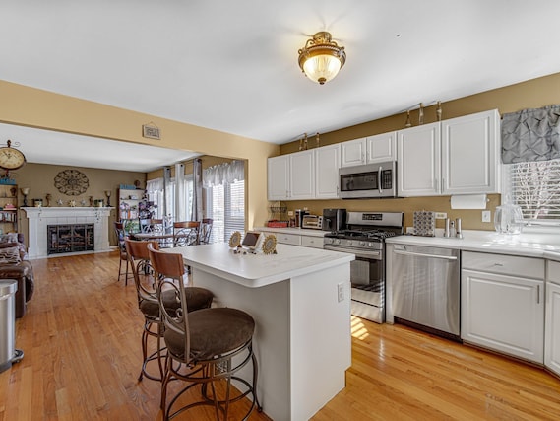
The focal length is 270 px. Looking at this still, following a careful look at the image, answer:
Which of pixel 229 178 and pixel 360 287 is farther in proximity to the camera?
pixel 229 178

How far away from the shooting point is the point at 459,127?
2.63 meters

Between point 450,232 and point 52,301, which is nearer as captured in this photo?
point 450,232

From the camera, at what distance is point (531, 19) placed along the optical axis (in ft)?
5.50

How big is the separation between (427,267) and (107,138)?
12.3ft

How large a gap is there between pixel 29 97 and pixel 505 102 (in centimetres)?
462

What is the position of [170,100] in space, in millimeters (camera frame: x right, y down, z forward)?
(-1189, -1206, 3047)

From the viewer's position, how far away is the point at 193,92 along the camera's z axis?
2.85 meters

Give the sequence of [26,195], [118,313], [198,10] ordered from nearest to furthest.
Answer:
1. [198,10]
2. [118,313]
3. [26,195]

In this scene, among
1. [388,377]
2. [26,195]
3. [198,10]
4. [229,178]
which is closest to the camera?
[198,10]

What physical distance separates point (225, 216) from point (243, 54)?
13.0 ft

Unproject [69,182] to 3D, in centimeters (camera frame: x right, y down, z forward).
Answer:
(-591, -78, 797)

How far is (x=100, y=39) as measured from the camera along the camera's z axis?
200 cm

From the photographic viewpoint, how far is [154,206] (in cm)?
845

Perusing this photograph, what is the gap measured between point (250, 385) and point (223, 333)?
2.06 feet

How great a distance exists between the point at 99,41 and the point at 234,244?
1753 mm

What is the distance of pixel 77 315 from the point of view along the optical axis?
10.9 feet

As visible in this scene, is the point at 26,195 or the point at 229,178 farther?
the point at 26,195

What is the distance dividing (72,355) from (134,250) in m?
1.45

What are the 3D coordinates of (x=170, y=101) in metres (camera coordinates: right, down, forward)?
(-1.20, -1.21, 3.07)

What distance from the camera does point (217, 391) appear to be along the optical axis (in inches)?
73.9

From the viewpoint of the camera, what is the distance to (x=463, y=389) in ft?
5.94

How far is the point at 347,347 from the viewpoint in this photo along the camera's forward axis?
1.88 m
